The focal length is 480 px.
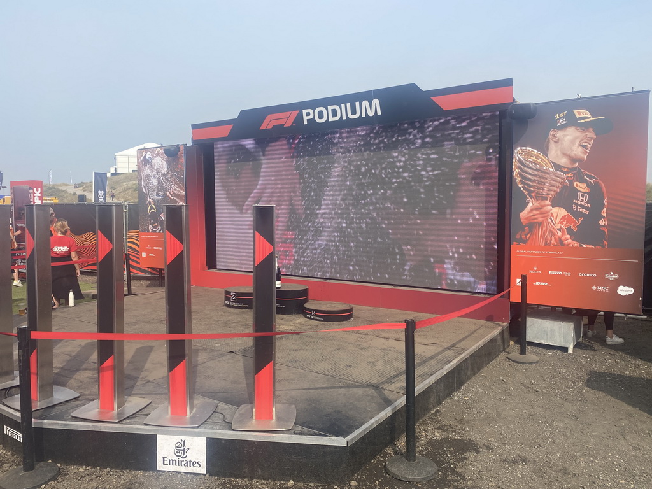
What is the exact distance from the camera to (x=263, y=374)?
356 cm

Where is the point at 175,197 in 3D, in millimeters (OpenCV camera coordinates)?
(-3491, -1085, 11086)

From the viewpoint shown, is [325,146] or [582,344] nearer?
[582,344]

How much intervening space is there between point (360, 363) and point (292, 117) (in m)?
5.56

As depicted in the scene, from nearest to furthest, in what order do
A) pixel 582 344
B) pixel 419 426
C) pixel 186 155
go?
pixel 419 426 < pixel 582 344 < pixel 186 155

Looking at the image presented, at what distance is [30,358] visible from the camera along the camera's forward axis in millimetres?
3676

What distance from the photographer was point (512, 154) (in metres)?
7.05

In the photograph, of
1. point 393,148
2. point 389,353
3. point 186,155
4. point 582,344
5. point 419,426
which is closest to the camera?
point 419,426

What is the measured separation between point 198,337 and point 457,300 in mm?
5046

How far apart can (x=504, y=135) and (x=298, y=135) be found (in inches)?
156

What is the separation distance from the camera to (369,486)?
3307 mm

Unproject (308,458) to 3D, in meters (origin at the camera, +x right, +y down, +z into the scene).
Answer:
(-0.12, 1.50, 3.35)

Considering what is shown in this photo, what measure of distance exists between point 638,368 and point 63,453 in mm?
6436

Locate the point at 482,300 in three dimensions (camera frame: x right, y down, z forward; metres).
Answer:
(2.43, 0.86, 7.39)

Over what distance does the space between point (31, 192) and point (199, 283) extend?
38.4 ft

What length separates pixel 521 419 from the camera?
4457 millimetres

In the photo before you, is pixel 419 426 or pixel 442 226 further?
pixel 442 226

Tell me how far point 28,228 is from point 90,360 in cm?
193

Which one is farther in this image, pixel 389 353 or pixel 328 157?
pixel 328 157

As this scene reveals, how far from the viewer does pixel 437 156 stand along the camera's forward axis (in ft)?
26.1

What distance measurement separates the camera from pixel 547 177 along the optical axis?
681 centimetres

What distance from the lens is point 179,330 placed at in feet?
11.9

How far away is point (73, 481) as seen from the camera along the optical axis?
3.42 m
